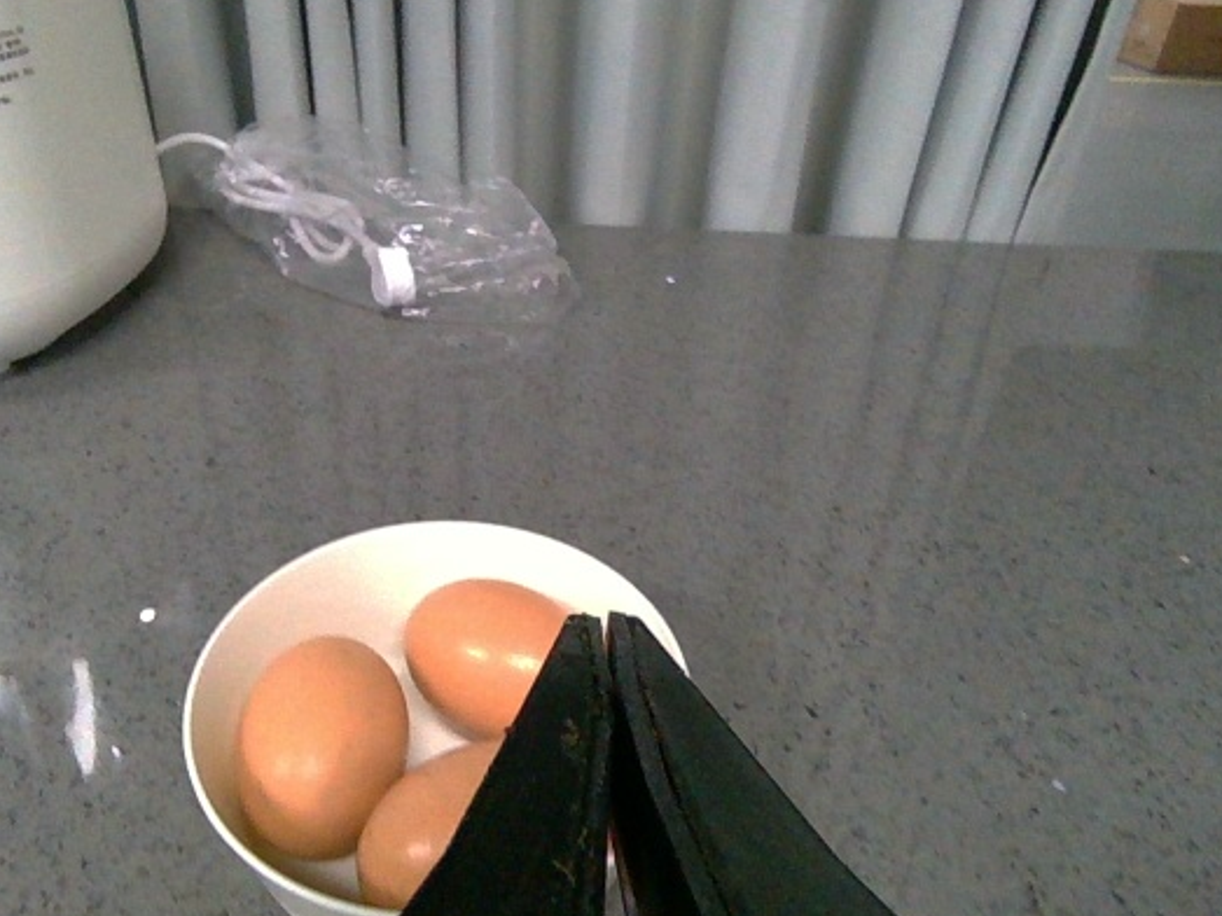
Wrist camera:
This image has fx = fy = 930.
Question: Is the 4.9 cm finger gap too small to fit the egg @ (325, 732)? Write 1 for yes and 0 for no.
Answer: 0

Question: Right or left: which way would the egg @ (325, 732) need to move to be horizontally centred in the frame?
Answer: right

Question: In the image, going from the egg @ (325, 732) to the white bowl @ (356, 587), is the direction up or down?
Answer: up

